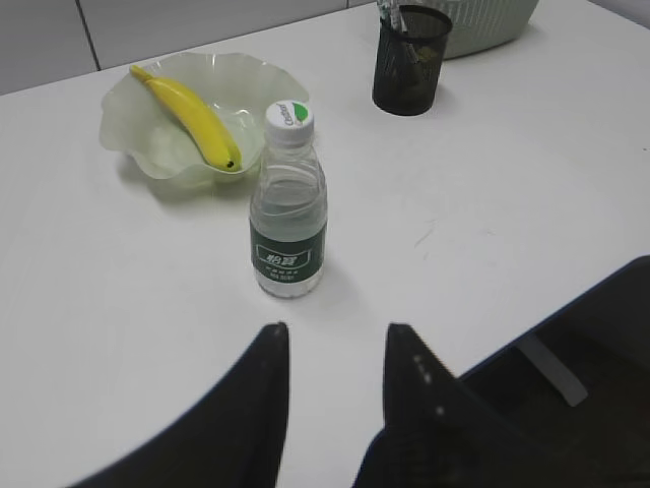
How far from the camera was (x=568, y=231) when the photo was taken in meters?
0.49

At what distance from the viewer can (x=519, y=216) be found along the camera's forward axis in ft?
1.63

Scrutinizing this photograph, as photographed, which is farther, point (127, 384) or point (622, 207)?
point (622, 207)

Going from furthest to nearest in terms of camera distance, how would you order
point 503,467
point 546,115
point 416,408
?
1. point 546,115
2. point 416,408
3. point 503,467

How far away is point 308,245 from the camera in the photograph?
37.1 centimetres

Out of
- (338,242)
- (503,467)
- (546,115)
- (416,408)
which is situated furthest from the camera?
(546,115)

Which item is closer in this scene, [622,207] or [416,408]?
[416,408]

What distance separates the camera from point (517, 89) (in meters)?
0.66

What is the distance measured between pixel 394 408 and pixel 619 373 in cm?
118.6

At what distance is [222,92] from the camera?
590mm

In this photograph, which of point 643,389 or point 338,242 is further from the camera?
point 643,389

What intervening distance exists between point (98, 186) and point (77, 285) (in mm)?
122

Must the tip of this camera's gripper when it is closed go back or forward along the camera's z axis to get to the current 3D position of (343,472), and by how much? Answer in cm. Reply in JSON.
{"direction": "forward", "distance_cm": 21.0}

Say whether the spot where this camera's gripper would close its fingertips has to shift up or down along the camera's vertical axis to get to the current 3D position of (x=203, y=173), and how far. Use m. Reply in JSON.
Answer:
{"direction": "up", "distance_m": 0.085}

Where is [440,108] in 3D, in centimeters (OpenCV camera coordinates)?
(14.2, -14.5, 61.9)

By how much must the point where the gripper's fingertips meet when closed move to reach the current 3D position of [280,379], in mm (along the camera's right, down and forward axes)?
(-12, -4, -18)

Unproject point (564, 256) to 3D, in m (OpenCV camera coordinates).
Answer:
(0.221, 0.029, 0.465)

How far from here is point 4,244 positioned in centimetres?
44.8

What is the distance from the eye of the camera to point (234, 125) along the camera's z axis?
0.58 m

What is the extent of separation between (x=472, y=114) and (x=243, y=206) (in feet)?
1.02

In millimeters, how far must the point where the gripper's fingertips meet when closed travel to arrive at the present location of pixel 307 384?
263

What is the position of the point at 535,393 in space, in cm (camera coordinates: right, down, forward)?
(43.6, 34.9, 104.4)

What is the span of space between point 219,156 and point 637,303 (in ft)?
3.04

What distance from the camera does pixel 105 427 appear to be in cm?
34.3

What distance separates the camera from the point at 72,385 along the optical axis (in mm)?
362

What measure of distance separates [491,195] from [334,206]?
0.534 feet

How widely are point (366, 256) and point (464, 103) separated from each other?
288 mm
